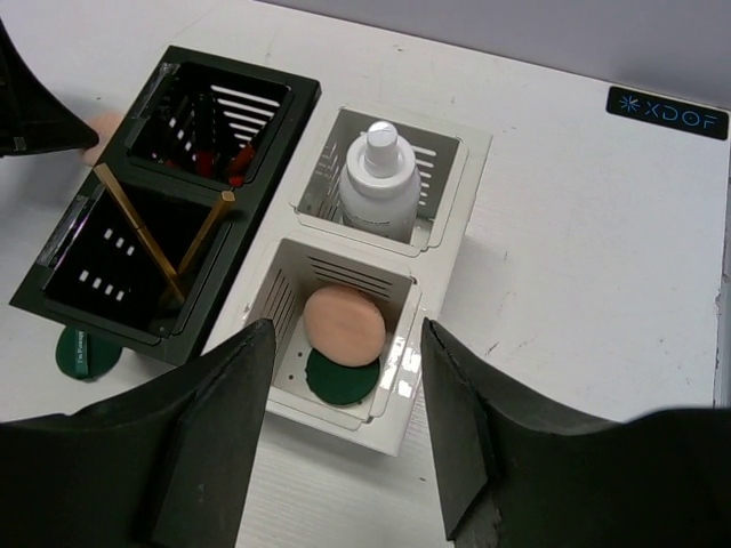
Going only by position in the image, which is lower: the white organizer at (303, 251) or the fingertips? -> The fingertips
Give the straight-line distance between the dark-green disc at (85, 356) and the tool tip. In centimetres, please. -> 29.0 cm
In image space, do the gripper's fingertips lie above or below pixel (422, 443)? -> Above
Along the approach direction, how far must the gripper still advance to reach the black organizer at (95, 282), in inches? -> 3.4 in
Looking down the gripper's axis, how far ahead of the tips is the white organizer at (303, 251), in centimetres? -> 8.9 cm
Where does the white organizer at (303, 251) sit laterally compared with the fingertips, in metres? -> Left: 0.029 m
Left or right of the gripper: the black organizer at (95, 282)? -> Left
